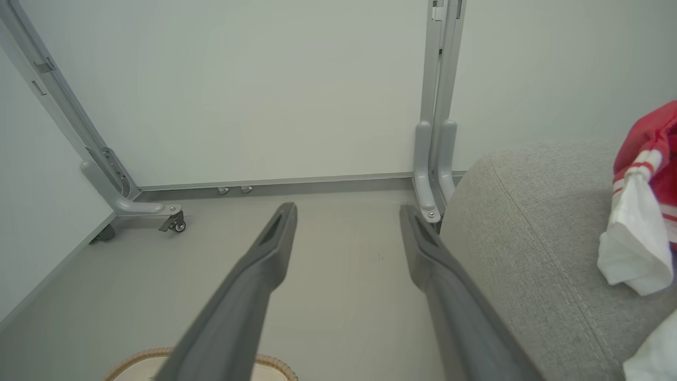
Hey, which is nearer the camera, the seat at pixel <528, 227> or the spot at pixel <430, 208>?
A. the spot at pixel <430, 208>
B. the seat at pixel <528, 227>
B. the seat at pixel <528, 227>
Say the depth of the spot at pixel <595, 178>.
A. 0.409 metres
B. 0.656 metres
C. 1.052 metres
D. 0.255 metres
D. 0.255 metres
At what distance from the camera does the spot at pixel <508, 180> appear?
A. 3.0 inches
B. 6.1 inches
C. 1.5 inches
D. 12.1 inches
D. 12.1 inches
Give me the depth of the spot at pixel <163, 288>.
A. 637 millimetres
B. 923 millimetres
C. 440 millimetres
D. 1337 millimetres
A. 637 millimetres
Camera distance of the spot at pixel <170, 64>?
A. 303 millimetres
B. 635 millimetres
B. 635 millimetres
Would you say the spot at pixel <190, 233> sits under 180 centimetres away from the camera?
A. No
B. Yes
B. Yes
